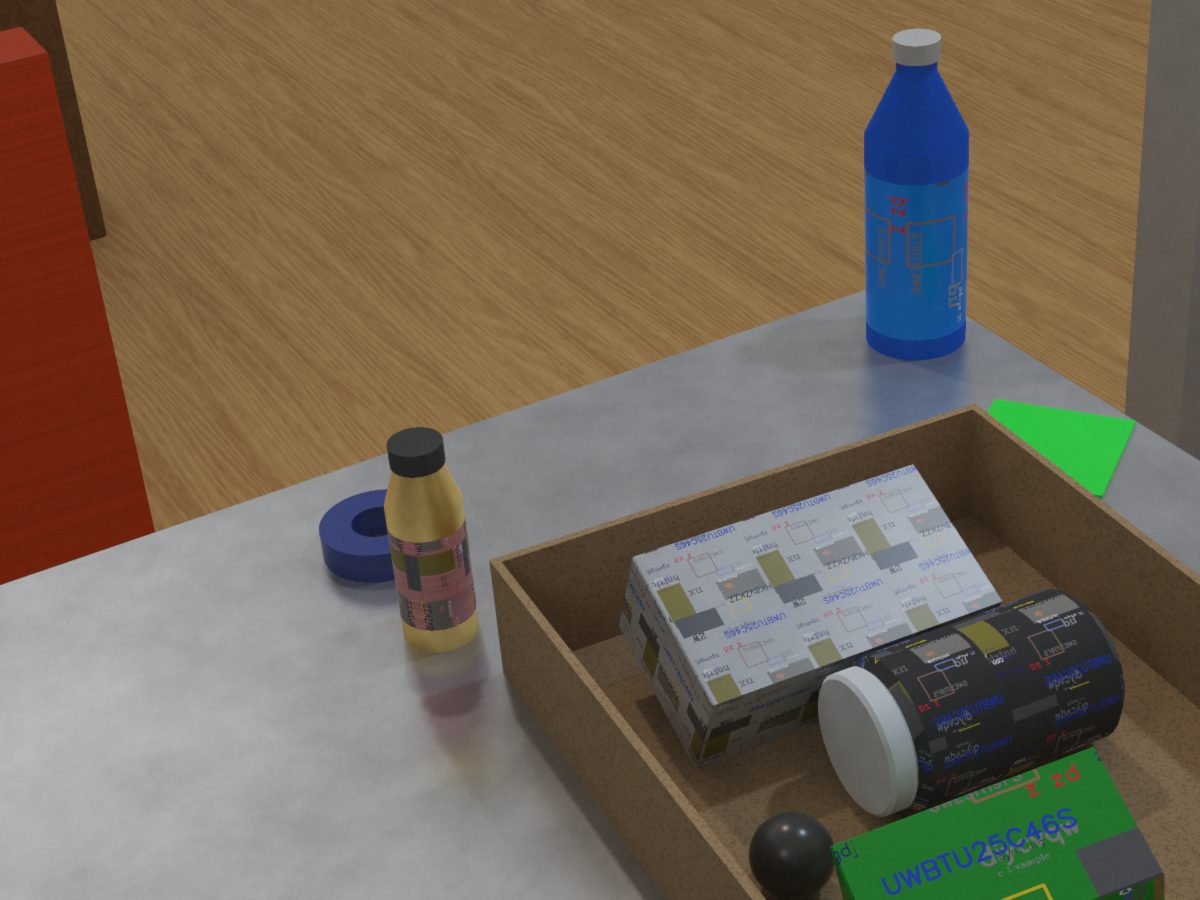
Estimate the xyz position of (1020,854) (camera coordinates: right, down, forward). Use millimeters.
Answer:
(168, 161, 840)

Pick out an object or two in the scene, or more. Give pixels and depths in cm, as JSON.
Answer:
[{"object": "box", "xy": [793, 607], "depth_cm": 104.4}, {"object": "bottle", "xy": [429, 544], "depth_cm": 112.3}]

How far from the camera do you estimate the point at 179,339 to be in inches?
136.68

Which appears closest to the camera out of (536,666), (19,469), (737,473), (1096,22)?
(536,666)

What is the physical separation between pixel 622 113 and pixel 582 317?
2.759 feet

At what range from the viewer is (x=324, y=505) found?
4.257ft

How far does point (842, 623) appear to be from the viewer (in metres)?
1.042

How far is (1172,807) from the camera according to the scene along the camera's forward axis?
1.007 meters

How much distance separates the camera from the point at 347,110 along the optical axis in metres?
4.261

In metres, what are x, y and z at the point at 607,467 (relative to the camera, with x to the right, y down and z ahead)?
(0.005, 0.011, 1.310)

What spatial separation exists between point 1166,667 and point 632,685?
0.276 meters

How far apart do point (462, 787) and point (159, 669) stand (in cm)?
20.9

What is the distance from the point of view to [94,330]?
2569 millimetres

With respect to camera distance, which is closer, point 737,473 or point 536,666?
point 536,666

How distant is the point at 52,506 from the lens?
2.646 m

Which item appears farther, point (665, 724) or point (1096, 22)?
point (1096, 22)

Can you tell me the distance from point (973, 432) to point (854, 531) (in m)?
0.157

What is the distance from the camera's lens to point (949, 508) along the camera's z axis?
1.220 meters
